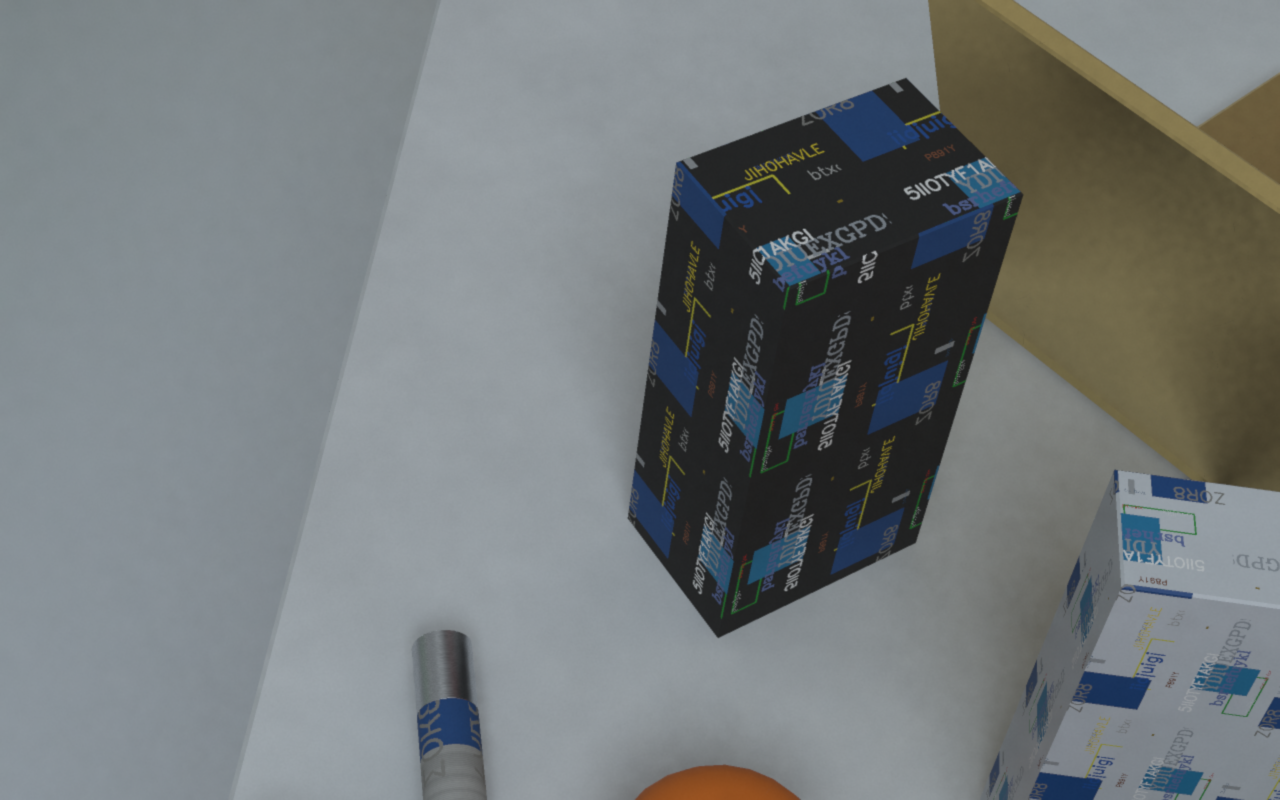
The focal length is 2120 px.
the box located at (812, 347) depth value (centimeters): 65
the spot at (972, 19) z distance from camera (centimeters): 69
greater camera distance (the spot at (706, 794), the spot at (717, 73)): spot at (717, 73)
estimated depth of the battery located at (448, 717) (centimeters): 71
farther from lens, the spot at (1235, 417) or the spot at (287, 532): spot at (287, 532)
